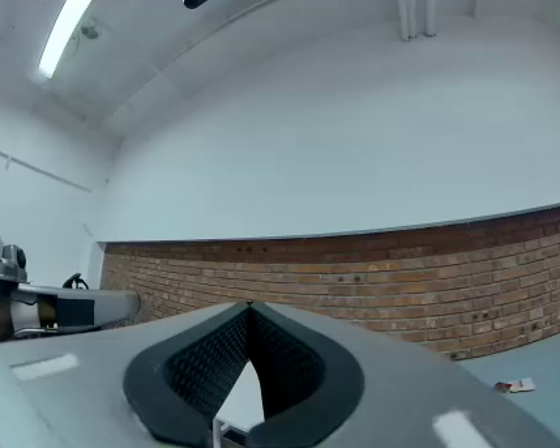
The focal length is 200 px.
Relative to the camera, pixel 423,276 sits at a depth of 78.8 centimeters.
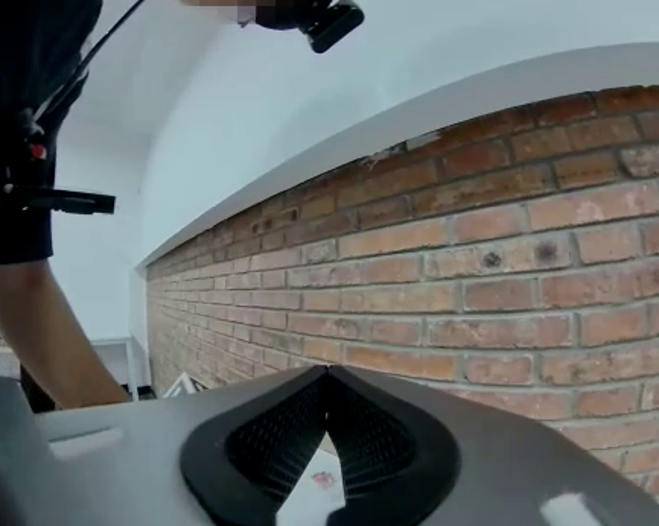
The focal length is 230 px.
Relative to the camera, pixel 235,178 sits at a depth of 52.1 centimeters.
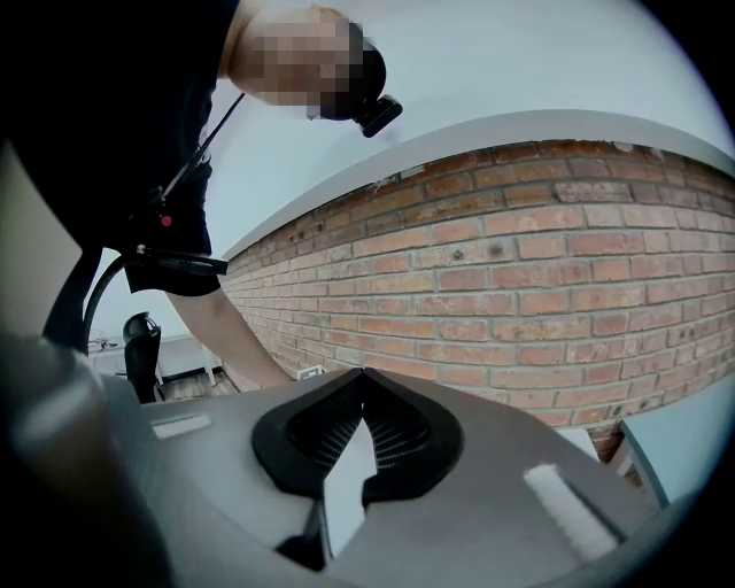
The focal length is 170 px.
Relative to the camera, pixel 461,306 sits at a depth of 35.5 centimeters.
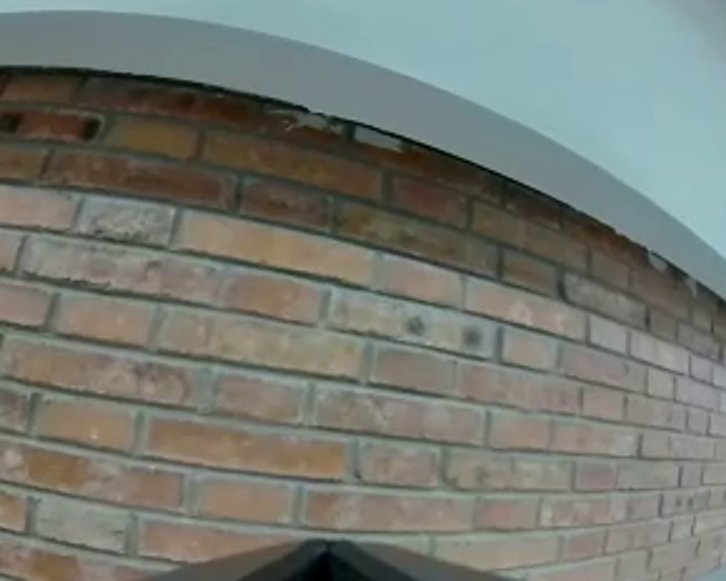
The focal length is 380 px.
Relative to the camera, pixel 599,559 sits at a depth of 47.5 centimeters.
